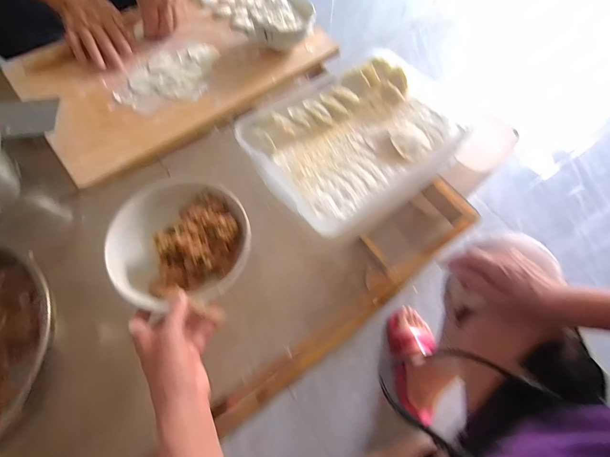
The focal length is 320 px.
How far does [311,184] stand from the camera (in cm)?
45.1

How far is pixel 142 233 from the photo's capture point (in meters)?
0.45

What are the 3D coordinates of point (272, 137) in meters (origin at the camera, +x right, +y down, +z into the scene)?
(-0.047, -0.133, 0.470)

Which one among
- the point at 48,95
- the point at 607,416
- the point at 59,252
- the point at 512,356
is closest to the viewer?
the point at 607,416

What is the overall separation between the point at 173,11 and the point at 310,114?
0.41 meters

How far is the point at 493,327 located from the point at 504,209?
742 millimetres

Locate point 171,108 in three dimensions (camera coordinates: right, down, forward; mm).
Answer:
(-247, -222, 596)

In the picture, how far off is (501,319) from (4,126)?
0.86 meters

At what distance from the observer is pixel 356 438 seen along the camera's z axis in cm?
74.0

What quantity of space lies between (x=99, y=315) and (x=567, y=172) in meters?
1.52

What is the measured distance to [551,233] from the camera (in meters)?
1.05

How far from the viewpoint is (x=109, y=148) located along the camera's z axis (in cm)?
55.0

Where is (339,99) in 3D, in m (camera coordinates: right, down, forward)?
(0.055, -0.206, 0.512)

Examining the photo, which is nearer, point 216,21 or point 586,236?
point 216,21

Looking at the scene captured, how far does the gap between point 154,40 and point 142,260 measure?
49.3 centimetres

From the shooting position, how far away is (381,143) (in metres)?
0.49

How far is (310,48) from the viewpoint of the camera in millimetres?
675

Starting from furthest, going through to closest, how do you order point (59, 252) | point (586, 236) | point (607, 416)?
point (586, 236), point (59, 252), point (607, 416)

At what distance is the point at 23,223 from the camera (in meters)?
0.53

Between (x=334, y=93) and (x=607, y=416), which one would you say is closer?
(x=607, y=416)

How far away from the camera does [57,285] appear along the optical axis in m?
0.47

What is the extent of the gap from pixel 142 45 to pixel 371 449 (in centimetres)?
100.3

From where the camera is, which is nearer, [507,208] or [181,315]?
[181,315]
